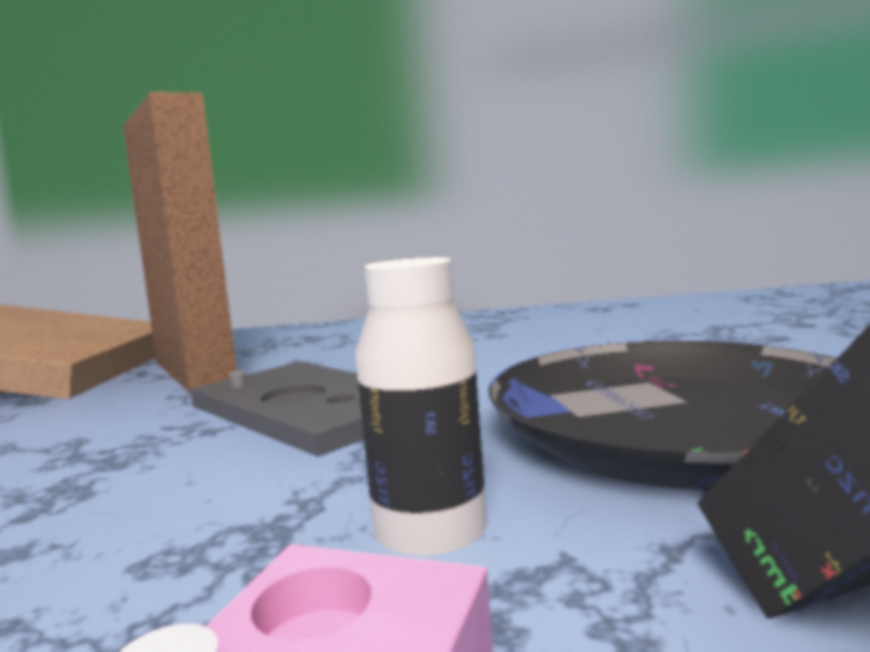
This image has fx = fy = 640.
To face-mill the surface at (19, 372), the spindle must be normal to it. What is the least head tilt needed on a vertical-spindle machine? approx. 90 deg
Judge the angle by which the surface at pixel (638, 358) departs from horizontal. approx. 49 deg
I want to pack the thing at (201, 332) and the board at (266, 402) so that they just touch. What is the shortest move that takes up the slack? approx. 2.3 centimetres
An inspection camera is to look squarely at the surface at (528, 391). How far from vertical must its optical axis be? approx. 43 deg
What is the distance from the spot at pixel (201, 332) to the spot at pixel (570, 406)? approx. 26.1 centimetres
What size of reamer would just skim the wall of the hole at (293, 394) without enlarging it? approx. 3.9 centimetres
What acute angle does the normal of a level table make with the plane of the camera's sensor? approx. 10 deg
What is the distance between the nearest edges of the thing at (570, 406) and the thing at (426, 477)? approx. 3.1 centimetres
